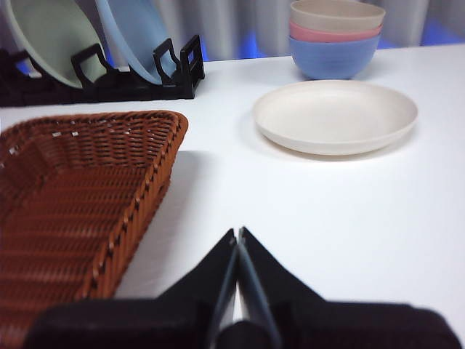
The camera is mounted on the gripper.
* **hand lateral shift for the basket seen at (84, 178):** left: 17 centimeters
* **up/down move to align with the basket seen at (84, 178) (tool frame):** down: 7 centimeters
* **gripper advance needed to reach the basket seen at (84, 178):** 24 centimeters
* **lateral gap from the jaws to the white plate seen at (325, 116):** right: 12 centimeters
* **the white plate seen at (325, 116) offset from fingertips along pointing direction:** 34 centimeters
